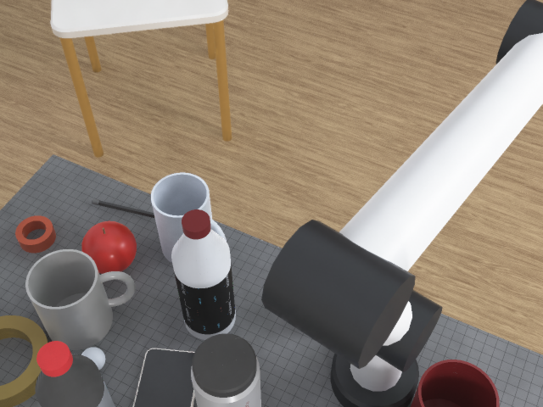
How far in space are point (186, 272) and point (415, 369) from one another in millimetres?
286

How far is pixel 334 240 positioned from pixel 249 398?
270mm

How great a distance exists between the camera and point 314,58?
2366 millimetres

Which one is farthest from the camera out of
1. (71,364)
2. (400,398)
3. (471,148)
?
(400,398)

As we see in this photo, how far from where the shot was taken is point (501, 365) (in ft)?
2.825

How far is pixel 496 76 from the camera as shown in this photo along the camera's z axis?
26.13 inches

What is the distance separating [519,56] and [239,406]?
0.436 meters

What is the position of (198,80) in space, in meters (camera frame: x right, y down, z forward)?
(-0.233, -0.394, 2.299)

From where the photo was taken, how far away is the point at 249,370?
695mm

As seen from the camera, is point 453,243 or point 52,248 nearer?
point 52,248

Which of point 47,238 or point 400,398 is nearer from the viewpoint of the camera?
point 400,398

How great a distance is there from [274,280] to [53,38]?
216.5 centimetres

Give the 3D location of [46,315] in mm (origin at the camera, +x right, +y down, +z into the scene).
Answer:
(-257, 127, 817)

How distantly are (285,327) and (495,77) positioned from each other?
40.6cm

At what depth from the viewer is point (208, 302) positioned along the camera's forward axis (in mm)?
815

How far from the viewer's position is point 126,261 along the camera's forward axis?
91.8cm

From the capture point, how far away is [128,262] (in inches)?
36.32

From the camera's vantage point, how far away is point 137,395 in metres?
0.832

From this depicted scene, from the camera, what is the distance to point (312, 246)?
1.642 ft

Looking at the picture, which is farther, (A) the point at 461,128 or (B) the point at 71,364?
(B) the point at 71,364

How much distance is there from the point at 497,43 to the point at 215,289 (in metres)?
1.912

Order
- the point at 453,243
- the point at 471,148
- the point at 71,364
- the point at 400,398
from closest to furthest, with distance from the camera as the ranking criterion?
the point at 471,148, the point at 71,364, the point at 400,398, the point at 453,243

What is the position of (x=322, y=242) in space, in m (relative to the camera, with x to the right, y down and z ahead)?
(0.036, 0.027, 0.503)
